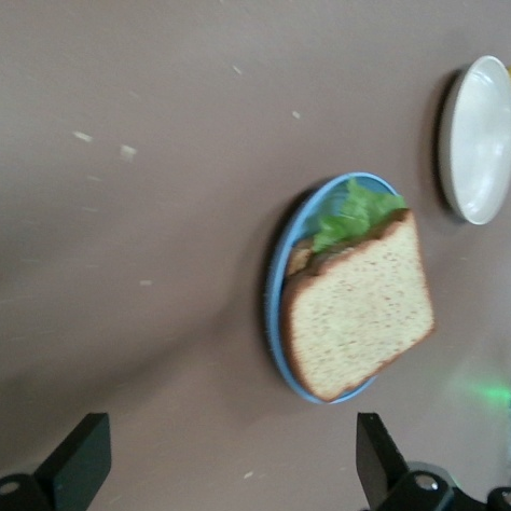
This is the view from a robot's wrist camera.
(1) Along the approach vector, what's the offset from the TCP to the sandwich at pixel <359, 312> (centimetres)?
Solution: About 16.3 cm
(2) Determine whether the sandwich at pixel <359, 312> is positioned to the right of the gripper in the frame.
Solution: Yes
